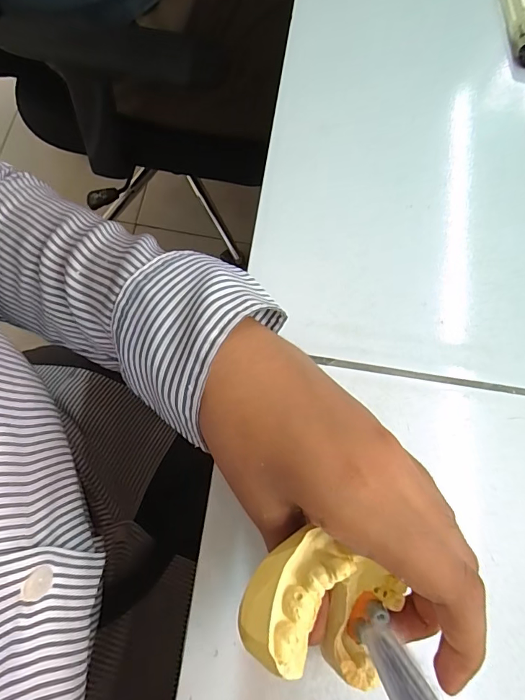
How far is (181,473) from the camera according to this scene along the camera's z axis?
16.75 inches

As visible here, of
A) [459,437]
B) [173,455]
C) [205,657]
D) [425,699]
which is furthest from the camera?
[173,455]

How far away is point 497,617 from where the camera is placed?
0.193 metres

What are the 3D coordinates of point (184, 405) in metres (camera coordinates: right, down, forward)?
(-0.031, 0.021, 0.165)

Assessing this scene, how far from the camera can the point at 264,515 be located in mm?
160

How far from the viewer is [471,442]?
20.9cm

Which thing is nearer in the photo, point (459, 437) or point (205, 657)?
point (205, 657)

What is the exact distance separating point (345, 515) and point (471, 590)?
0.043m

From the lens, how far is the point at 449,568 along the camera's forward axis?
132 millimetres

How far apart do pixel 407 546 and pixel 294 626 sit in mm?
44

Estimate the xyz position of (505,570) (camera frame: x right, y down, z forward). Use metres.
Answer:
(0.111, 0.099, 0.197)

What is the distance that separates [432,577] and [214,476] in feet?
0.336

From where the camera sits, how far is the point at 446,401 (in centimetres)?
21.2

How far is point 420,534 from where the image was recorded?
0.441 feet

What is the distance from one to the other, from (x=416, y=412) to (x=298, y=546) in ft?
0.316

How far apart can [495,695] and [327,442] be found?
143 millimetres

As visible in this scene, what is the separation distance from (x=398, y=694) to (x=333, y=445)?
0.073 m

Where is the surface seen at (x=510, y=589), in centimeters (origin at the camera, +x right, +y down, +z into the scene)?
(11.1, 10.7, 19.5)

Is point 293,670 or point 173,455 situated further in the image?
point 173,455

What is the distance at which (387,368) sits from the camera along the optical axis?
0.214m

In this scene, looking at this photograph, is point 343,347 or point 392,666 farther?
point 343,347

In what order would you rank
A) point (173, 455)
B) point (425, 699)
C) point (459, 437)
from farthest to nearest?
point (173, 455), point (459, 437), point (425, 699)

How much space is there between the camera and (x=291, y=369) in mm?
165
